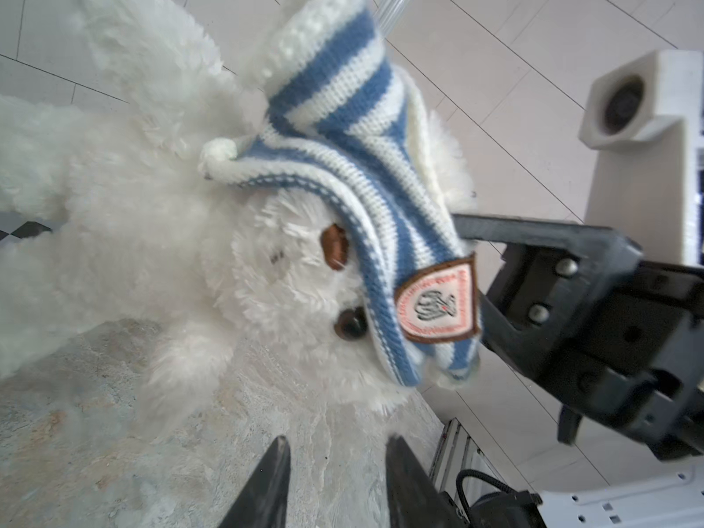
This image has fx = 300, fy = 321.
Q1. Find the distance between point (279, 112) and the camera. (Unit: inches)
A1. 4.0 in

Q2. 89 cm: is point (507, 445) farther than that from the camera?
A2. No

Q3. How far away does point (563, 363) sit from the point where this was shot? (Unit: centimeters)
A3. 12.5 cm

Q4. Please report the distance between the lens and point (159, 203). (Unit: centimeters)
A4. 12.3 cm

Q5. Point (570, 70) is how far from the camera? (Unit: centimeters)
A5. 57.5 cm

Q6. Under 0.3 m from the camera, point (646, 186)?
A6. Yes

